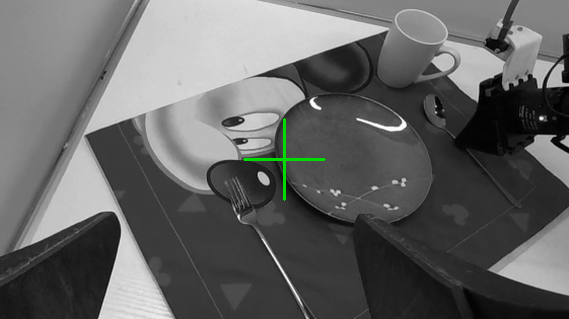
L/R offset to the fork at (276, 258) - 3.4 centimetres right
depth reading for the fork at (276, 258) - 45.9 centimetres
